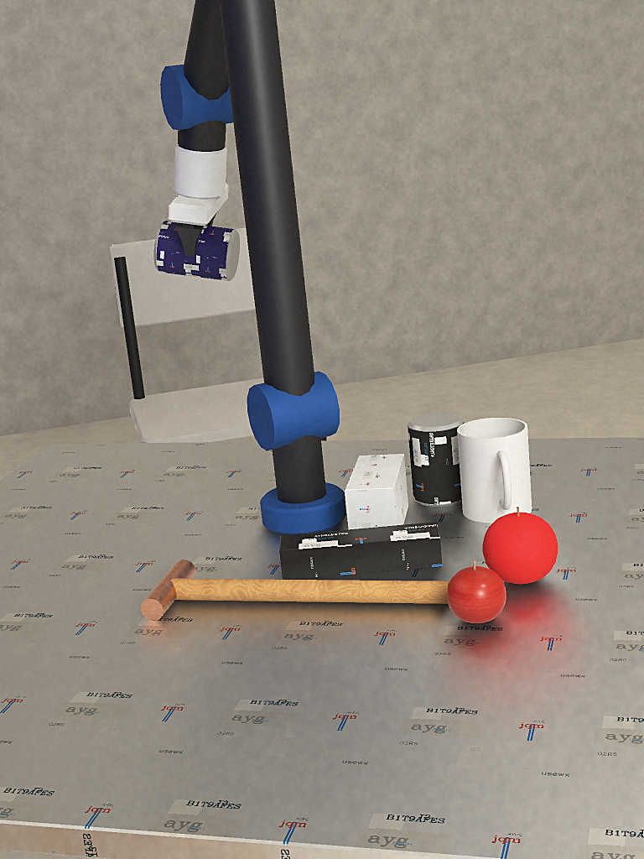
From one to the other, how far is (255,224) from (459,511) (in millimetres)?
453

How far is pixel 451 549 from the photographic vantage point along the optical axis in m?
1.58

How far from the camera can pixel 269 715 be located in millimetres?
1234

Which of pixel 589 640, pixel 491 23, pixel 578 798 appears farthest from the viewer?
pixel 491 23

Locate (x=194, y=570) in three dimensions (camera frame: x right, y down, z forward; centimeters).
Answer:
(-15.1, 16.7, 155.7)

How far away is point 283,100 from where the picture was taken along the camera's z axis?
5.120 feet

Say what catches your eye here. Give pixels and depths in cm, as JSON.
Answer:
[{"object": "hammer", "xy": [285, 590], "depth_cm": 146.3}]

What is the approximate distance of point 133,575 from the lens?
1595 millimetres

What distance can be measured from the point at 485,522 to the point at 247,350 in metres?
3.35

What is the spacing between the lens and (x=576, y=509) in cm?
166.4

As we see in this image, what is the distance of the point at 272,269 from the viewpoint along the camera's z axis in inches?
62.85

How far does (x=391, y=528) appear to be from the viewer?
61.34 inches

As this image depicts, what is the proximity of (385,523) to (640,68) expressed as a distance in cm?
386.6

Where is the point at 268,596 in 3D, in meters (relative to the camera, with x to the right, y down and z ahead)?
(-0.060, 0.187, 1.469)

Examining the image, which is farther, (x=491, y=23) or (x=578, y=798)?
(x=491, y=23)

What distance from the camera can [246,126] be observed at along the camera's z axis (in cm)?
155.3

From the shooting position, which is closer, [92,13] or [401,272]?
[92,13]

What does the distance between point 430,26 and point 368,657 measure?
3853mm
